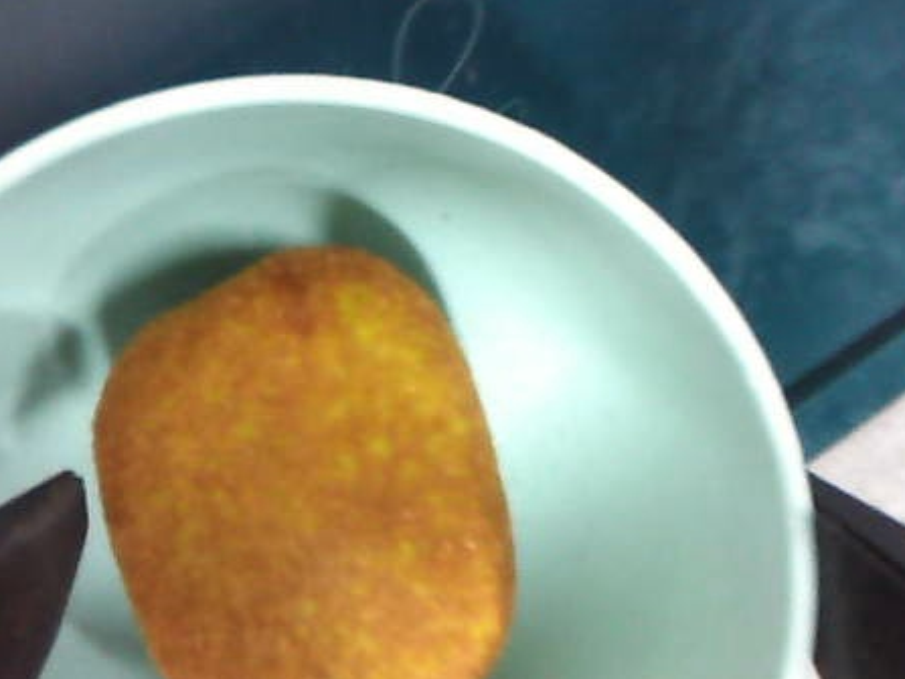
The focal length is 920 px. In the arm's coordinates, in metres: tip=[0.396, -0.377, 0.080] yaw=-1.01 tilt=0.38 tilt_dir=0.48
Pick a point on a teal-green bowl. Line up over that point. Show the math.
Teal-green bowl: pixel (656, 373)
Spot straight below the gripper: (437, 492)
Gap right in the picture ≈ 0.032 m
Gap up in the picture ≈ 0.015 m
Picture right, in the arm's axes = (cos(yaw), sin(yaw)) = (cos(-1.01), sin(-1.01)) = (0.532, -0.847)
Picture up, in the arm's axes = (-sin(yaw), cos(yaw)) = (0.847, 0.532)
Move = gap right * picture right + gap up * picture up = 0.032 * (0.532, -0.847) + 0.015 * (0.847, 0.532) = (0.030, -0.019) m
Goal = tip + move = (0.396, -0.377) + (0.030, -0.019) = (0.426, -0.396) m
Length of the move = sqrt(0.030^2 + (-0.019)^2) = 0.036 m
Already lined up (within 0.02 m)? 0.036 >= 0.02, so no
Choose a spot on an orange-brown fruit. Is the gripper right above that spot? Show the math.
Orange-brown fruit: pixel (306, 495)
Spot straight below the gripper: (437, 492)
Gap right in the picture ≈ -0.017 m
Gap up in the picture ≈ 0.000 m
Picture right, in the arm's axes = (cos(yaw), sin(yaw)) = (cos(-1.01), sin(-1.01)) = (0.532, -0.847)
Picture up, in the arm's axes = (-sin(yaw), cos(yaw)) = (0.847, 0.532)
Move = gap right * picture right + gap up * picture up = -0.017 * (0.532, -0.847) + 0.000 * (0.847, 0.532) = (-0.009, 0.014) m
Goal = tip + move = (0.396, -0.377) + (-0.009, 0.014) = (0.387, -0.363) m
Length of the move = sqrt((-0.009)^2 + 0.014^2) = 0.017 m
Lined up (within 0.02 m)? 0.017 < 0.02, so yes
